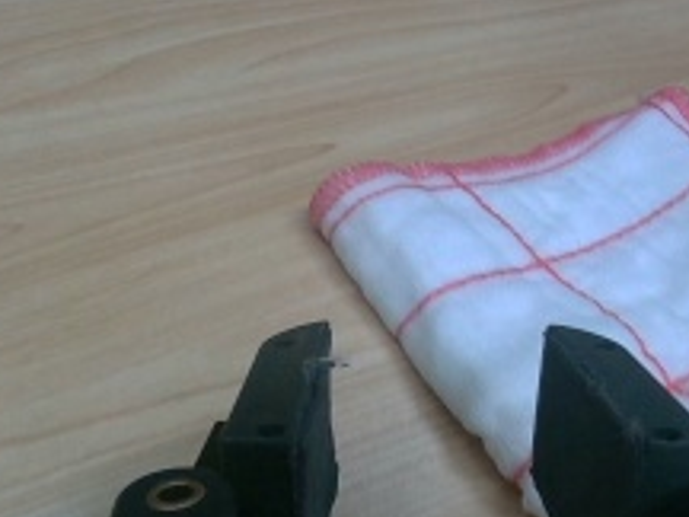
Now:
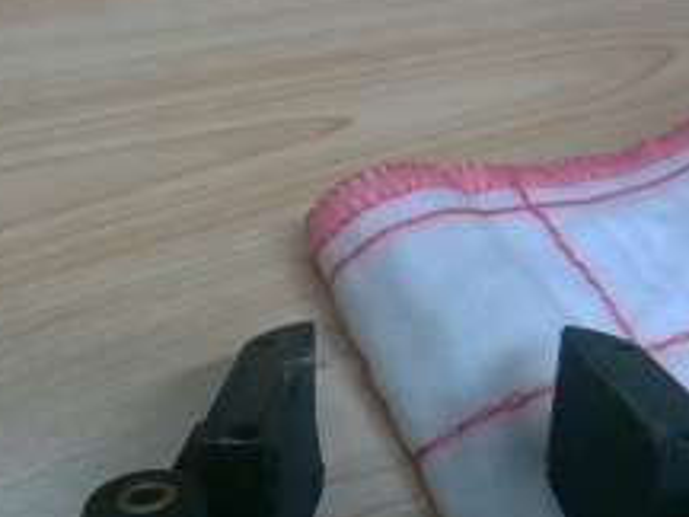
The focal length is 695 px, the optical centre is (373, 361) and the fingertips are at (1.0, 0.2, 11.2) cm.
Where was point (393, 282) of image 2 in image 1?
[372, 232]
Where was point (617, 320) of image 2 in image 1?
[524, 245]
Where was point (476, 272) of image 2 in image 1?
[427, 222]
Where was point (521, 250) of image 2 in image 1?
[456, 208]
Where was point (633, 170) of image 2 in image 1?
[534, 162]
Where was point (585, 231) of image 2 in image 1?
[500, 197]
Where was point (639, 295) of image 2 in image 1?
[538, 230]
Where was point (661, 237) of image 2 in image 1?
[553, 199]
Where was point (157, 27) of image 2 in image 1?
[197, 95]
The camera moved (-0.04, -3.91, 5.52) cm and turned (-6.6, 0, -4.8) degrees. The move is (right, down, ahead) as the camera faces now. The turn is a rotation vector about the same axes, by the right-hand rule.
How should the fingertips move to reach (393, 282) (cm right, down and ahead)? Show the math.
Same point in image 1: (372, 232)
Lens distortion: small
Without the rotation = (372, 232) rotated by (6.6, 0, 4.8) degrees = (386, 147)
Parallax in y = 147 − 282 = -135 px
Pixels from centre = 147 − 361 = -214 px
Depth = (focal length × move down − pixels from centre × move ahead) / parallax = (695 × (-3.91) − (-214) × 5.52) / (-135) = (-2717.45 − (-1181.28)) / (-135) = -1536.17 / (-135) = 11.4 cm
Right of the camera = (x − centre x) × depth / focal length = (393 − 373) × 11.4 / 695 = 0.3 cm
Down from the camera = (y − centre y) × depth / focal length = (282 − 361) × 11.4 / 695 = -1.3 cm
Offset = (right, down, depth) − fingertips = (0.3, -1.3, 11.4) − (1.0, 0.2, 11.2) = (-0.7, -1.5, 0.2) cm
If I closed now, would that point be between the fingertips? maybe
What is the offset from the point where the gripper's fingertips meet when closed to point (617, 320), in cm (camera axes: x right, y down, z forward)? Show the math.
Same point in image 1: (524, 245)
Lens distortion: small
Without the rotation = (524, 245) rotated by (6.6, 0, 4.8) degrees = (541, 174)
Parallax in y = 174 − 320 = -146 px
Pixels from centre = 174 − 361 = -187 px
Depth = (focal length × move down − pixels from centre × move ahead) / parallax = (695 × (-3.91) − (-187) × 5.52) / (-146) = (-2717.45 − (-1032.24)) / (-146) = -1685.21 / (-146) = 11.5 cm
Right of the camera = (x − centre x) × depth / focal length = (617 − 373) × 11.5 / 695 = 4.0 cm
Down from the camera = (y − centre y) × depth / focal length = (320 − 361) × 11.5 / 695 = -0.7 cm
Offset = (right, down, depth) − fingertips = (4.0, -0.7, 11.5) − (1.0, 0.2, 11.2) = (3.0, -0.9, 0.3) cm
If I closed now, would that point be between the fingertips? maybe
